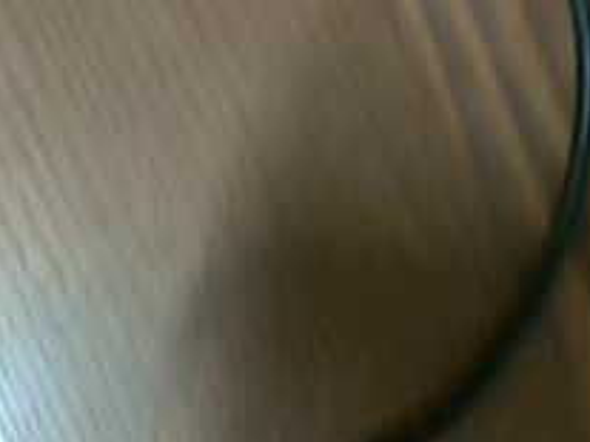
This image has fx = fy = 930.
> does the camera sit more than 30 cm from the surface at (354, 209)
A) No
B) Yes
A
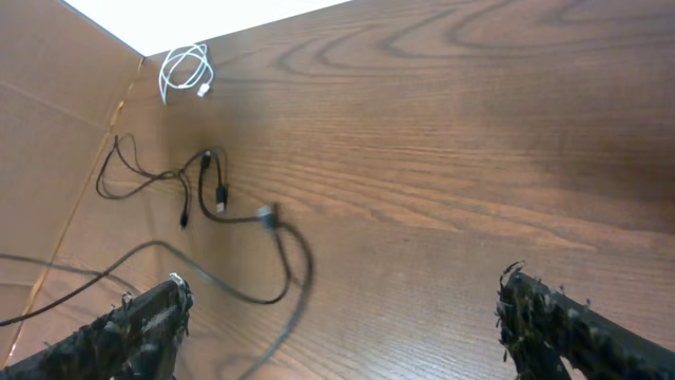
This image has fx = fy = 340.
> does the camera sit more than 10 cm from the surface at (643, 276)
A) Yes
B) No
A
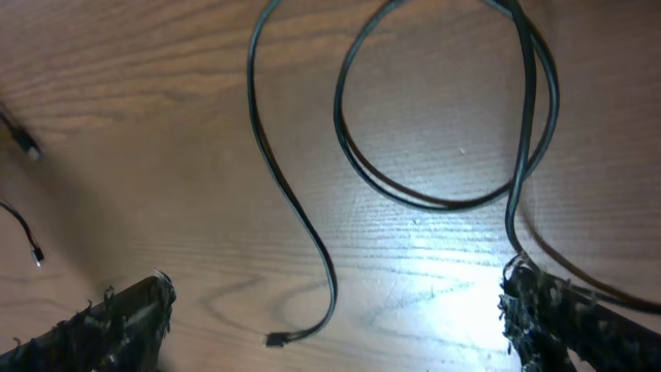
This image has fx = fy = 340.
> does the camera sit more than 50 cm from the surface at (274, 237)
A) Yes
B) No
B
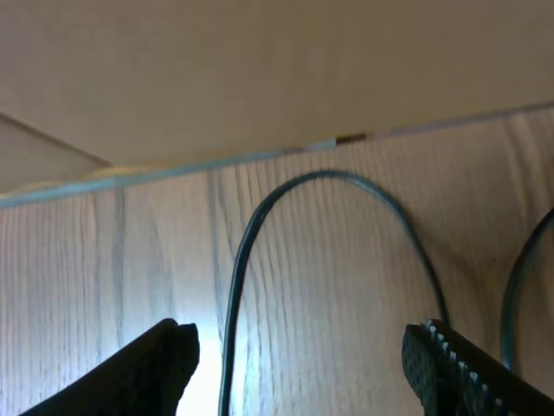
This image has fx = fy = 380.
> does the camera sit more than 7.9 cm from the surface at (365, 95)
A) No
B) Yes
B
